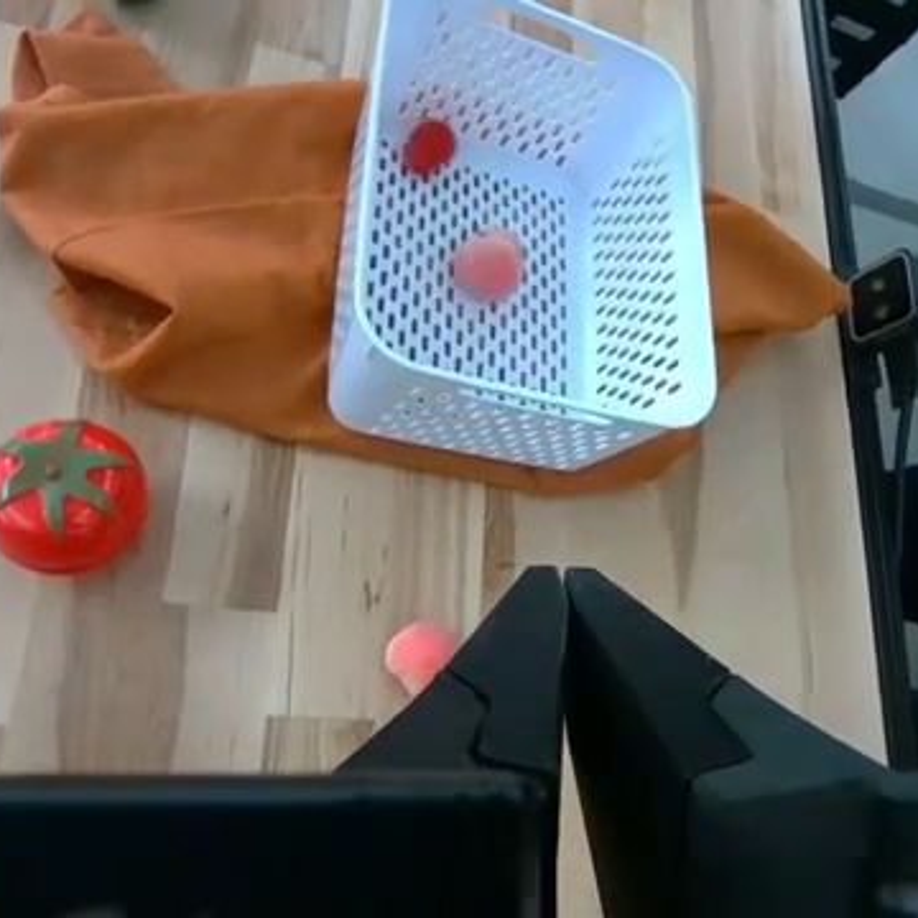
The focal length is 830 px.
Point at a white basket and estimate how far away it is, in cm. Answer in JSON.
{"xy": [490, 358], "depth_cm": 39.8}
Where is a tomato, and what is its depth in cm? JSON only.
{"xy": [62, 485], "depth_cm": 27.5}
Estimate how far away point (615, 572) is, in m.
0.403
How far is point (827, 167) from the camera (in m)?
0.553
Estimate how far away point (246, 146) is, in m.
0.374
